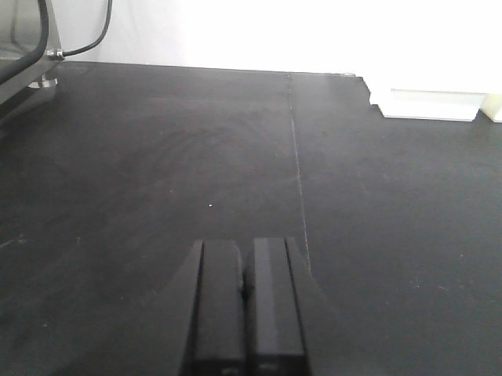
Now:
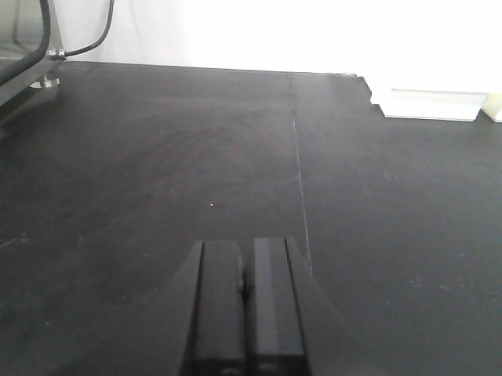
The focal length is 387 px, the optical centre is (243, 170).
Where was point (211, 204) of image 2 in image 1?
[210, 205]
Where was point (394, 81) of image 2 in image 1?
[393, 82]
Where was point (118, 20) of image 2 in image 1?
[117, 20]
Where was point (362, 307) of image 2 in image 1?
[362, 308]
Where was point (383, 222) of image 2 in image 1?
[382, 223]
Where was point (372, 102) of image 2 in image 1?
[370, 102]
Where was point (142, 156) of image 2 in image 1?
[140, 156]
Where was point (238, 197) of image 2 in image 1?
[237, 197]
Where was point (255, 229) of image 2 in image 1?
[254, 229]
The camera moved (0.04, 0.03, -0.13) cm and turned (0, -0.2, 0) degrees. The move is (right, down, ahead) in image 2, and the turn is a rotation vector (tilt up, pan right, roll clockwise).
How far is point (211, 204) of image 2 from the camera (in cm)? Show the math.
Same point in image 1: (210, 205)
Lens distortion: small
Without the rotation = (210, 205) rotated by (0, 0.2, 0) degrees = (211, 205)
Parallax in y = 205 - 204 = 1 px, too small to triangulate
Estimated depth ≈ 39.0 cm
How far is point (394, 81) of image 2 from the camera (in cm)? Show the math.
Same point in image 1: (393, 82)
Lens distortion: small
Without the rotation = (393, 82) rotated by (0, 0.2, 0) degrees = (395, 82)
Parallax in x = 395 - 394 = 1 px, too small to triangulate
Estimated depth ≈ 54.1 cm
